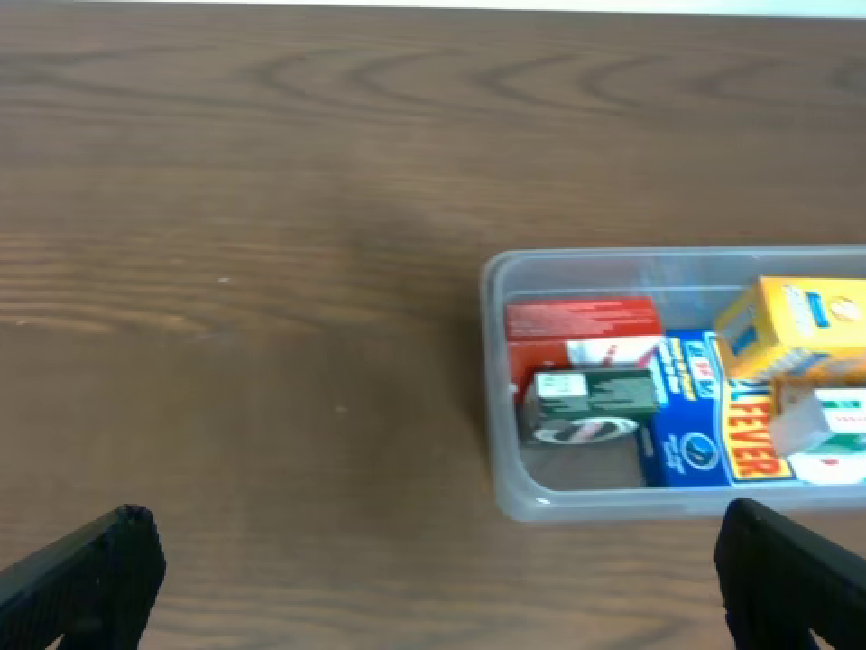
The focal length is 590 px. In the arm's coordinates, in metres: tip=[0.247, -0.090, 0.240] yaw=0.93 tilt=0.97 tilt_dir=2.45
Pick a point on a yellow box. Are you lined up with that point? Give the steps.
Yellow box: pixel (819, 331)
Where the gripper would land if lowered straight down: (390, 616)
Error right in the picture ≈ 0.221 m
Error up in the picture ≈ 0.132 m
Picture right, in the arm's axes = (cos(yaw), sin(yaw)) = (cos(0.93), sin(0.93)) = (0.598, 0.802)
Picture up, in the arm's axes = (-sin(yaw), cos(yaw)) = (-0.802, 0.598)
Move = error right × picture right + error up × picture up = 0.221 × (0.598, 0.802) + 0.132 × (-0.802, 0.598) = (0.026, 0.256) m
New position = tip + move = (0.247, -0.090) + (0.026, 0.256) = (0.273, 0.166) m
Length of the move = √(0.026² + 0.256²) = 0.257 m
Lined up (within 0.02 m)? 0.257 ≥ 0.02, so no
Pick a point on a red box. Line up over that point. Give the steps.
Red box: pixel (590, 333)
Where the gripper would land if lowered straight down: (390, 616)
Error right in the picture ≈ 0.101 m
Error up in the picture ≈ 0.133 m
Picture right, in the arm's axes = (cos(yaw), sin(yaw)) = (cos(0.93), sin(0.93)) = (0.598, 0.802)
Picture up, in the arm's axes = (-sin(yaw), cos(yaw)) = (-0.802, 0.598)
Move = error right × picture right + error up × picture up = 0.101 × (0.598, 0.802) + 0.133 × (-0.802, 0.598) = (-0.046, 0.161) m
New position = tip + move = (0.247, -0.090) + (-0.046, 0.161) = (0.201, 0.071) m
Length of the move = √((-0.046)² + 0.161²) = 0.167 m
Lined up before moving (within 0.02 m)? 0.167 ≥ 0.02, so no
